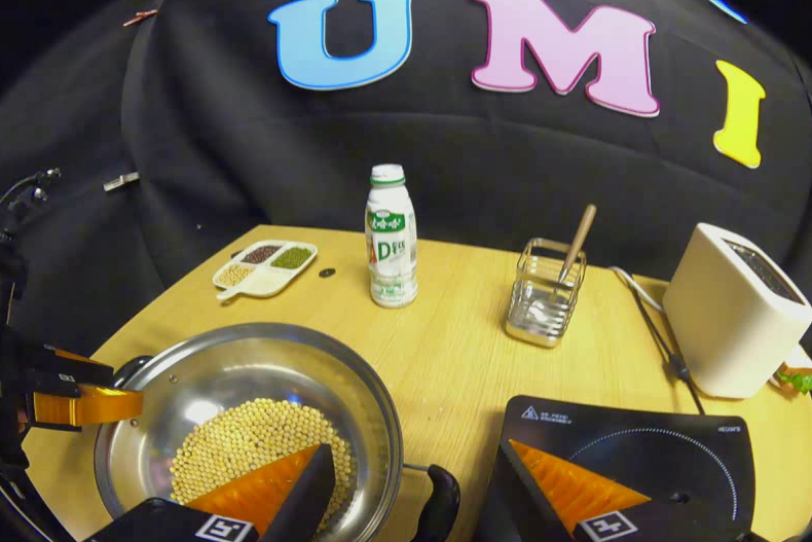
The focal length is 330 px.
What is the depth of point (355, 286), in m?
0.507
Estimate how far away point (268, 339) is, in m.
0.291
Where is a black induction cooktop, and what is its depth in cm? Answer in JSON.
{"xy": [639, 458], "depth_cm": 20.0}
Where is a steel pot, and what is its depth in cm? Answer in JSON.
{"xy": [218, 371], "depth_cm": 29.2}
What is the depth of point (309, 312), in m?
0.454
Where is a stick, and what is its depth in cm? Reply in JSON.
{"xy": [578, 241], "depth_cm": 38.8}
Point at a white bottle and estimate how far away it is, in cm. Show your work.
Location: (391, 237)
Edges: (366, 238), (416, 233)
Span in pixels = √((416 − 366)² + (238 − 233)²) = 50 px
Physical span ≈ 6.2 cm
Depth = focal length × physical span / span in pixels = 330 × 6.2 / 50 = 40.9 cm
